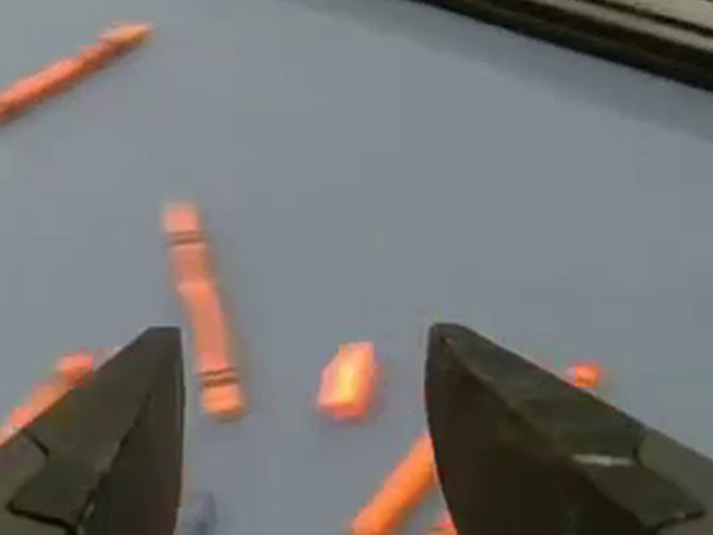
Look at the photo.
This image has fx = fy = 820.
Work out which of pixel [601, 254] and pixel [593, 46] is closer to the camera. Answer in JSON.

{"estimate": "pixel [601, 254]"}

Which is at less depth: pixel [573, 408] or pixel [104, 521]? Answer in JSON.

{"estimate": "pixel [104, 521]"}

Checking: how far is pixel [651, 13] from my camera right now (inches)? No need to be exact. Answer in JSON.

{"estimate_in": 14}

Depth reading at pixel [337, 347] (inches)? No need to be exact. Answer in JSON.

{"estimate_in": 11}

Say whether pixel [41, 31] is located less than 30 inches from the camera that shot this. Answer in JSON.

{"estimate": true}

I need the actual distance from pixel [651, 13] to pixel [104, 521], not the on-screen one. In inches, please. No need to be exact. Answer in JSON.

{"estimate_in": 14}

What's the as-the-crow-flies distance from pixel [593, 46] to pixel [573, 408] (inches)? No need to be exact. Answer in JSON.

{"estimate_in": 12}

